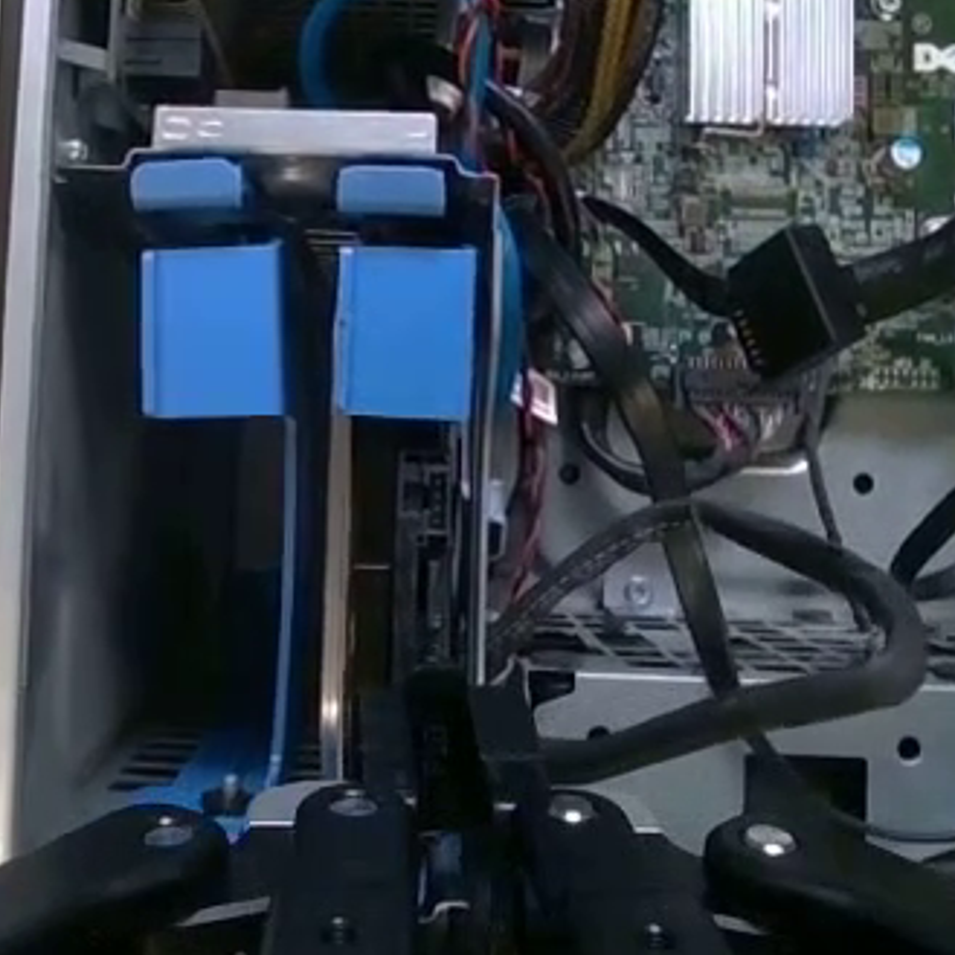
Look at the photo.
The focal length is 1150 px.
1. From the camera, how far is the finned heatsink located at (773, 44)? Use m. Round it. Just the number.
0.30
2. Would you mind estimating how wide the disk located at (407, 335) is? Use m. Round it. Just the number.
0.02
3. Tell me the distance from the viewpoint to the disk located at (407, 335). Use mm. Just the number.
174
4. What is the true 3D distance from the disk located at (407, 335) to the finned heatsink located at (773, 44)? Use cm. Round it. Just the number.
19
